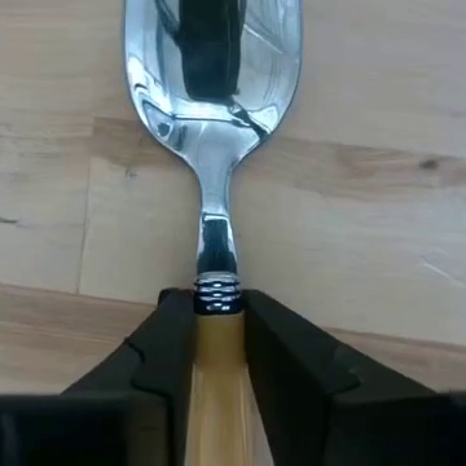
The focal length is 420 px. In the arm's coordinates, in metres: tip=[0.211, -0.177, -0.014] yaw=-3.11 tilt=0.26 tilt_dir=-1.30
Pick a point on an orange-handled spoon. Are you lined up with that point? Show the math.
Orange-handled spoon: at (214, 78)
Going straight down, the gripper lands at: (221, 310)
Offset right in the picture ≈ -0.002 m
Offset up in the picture ≈ 0.057 m
Picture right, in the arm's axes = (cos(yaw), sin(yaw)) = (cos(-3.11), sin(-3.11)) = (-1.000, -0.032)
Picture up, in the arm's axes = (-sin(yaw), cos(yaw)) = (0.032, -1.000)
Move = offset right × picture right + offset up × picture up = -0.002 × (-1.000, -0.032) + 0.057 × (0.032, -1.000) = (0.004, -0.057) m
Goal = tip + move = (0.211, -0.177) + (0.004, -0.057) = (0.215, -0.234) m
Length of the move = √(0.004² + (-0.057)²) = 0.057 m
Lined up (within 0.02 m)? 0.057 ≥ 0.02, so no
